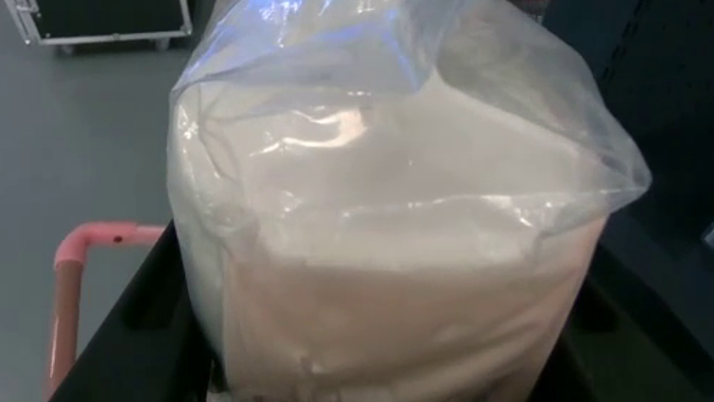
Query: From where this photo was taken, how far away is pixel (698, 36)?
Result: 48.2 cm
Query: From the camera, how far is pixel (621, 250)?
Result: 54.3 cm
Query: What distance separates pixel (707, 203) from the camera?
Result: 52.1 cm
Query: How far back from the lens is pixel (562, 7)?
Result: 55.6 cm
Query: How far away from the viewer does pixel (595, 55) sit?
Result: 53.2 cm
Query: depth from camera for pixel (665, 82)
Result: 51.1 cm
Query: what is distance between pixel (621, 250) and pixel (595, 55)
Result: 21.7 cm
Query: Compute the norm of the vector from pixel (562, 7) to pixel (665, 82).
Result: 13.7 cm
